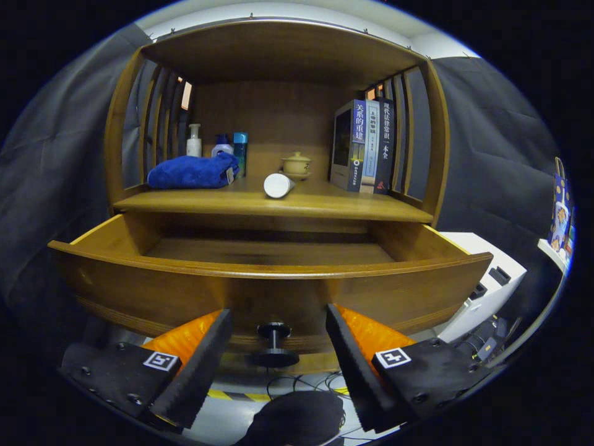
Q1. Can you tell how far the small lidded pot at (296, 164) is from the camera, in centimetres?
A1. 53.2 centimetres

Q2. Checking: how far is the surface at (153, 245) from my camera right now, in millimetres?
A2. 350 millimetres

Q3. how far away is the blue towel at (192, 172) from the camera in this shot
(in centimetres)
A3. 35.2 centimetres

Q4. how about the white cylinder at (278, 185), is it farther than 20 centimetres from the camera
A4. Yes

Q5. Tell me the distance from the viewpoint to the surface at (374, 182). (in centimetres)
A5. 45.2 centimetres

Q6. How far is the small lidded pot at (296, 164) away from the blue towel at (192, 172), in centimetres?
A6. 28.1 centimetres

